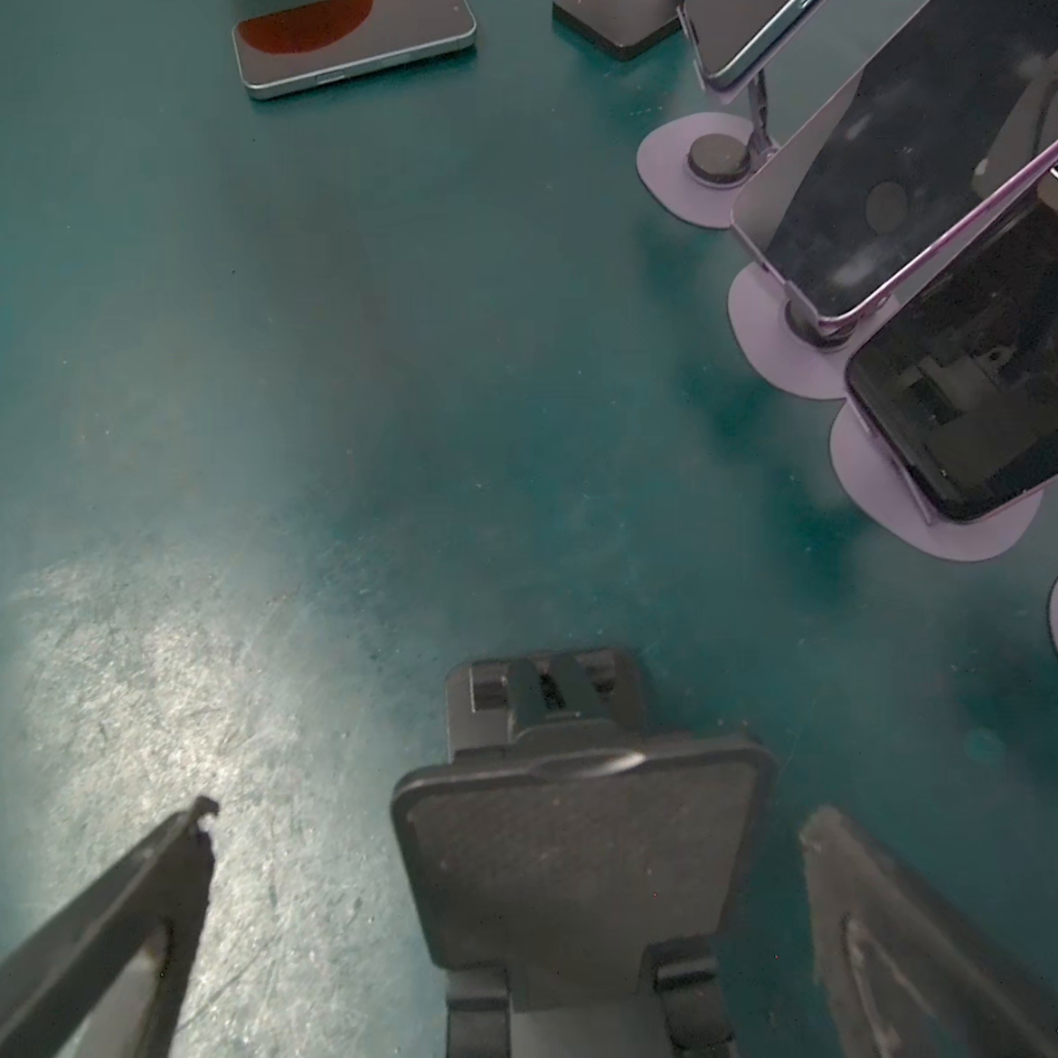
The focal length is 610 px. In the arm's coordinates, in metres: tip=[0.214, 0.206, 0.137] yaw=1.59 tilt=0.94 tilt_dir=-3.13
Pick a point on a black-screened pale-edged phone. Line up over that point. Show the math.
Black-screened pale-edged phone: pixel (309, 46)
Spot straight below the gripper: (499, 843)
Offset right in the picture ≈ -0.117 m
Offset up in the picture ≈ 0.411 m
Picture right, in the arm's axes = (cos(yaw), sin(yaw)) = (cos(1.59), sin(1.59)) = (-0.019, 1.000)
Picture up, in the arm's axes = (-sin(yaw), cos(yaw)) = (-1.000, -0.019)
Move = offset right * picture right + offset up * picture up = -0.117 * (-0.019, 1.000) + 0.411 * (-1.000, -0.019) = (-0.409, -0.125) m
New position = tip + move = (0.214, 0.206) + (-0.409, -0.125) = (-0.195, 0.081) m
Distance to move = sqrt((-0.409)^2 + (-0.125)^2) = 0.428 m
Lined up before moving (within 0.02 m)? 0.428 >= 0.02, so no
